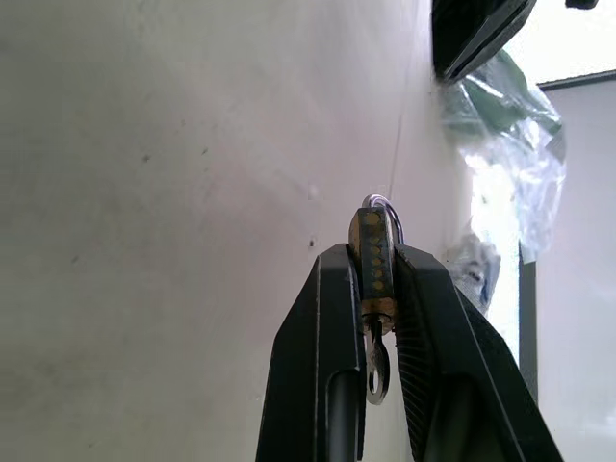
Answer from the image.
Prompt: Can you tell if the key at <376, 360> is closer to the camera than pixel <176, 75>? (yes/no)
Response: Yes.

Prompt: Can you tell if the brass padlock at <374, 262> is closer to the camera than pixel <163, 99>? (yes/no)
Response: Yes.

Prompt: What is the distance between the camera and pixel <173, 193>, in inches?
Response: 4.8 in.

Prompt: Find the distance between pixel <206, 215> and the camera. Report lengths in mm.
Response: Maybe 135 mm.

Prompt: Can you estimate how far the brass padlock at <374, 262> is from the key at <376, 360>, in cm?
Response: They're about 2.1 cm apart.

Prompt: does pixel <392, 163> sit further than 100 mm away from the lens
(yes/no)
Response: Yes.

